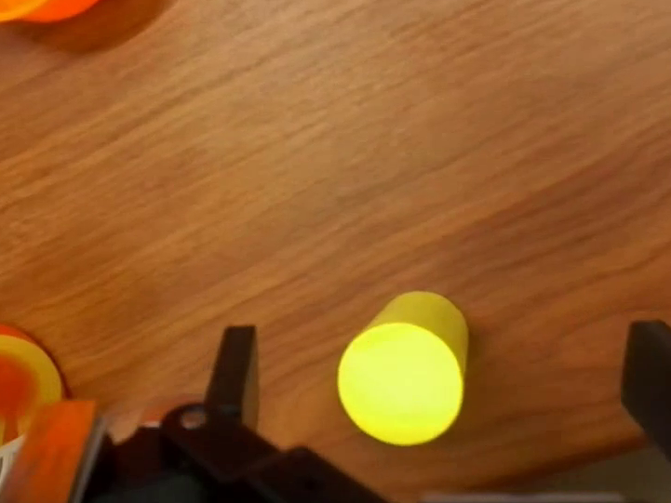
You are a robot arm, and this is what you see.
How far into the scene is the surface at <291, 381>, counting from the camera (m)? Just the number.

0.236

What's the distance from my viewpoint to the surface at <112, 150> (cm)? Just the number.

24.4

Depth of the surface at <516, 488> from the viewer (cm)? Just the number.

22.0

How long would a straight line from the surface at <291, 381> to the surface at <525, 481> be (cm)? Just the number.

8.4

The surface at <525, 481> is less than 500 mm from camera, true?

Yes

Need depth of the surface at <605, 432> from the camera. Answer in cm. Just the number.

21.2

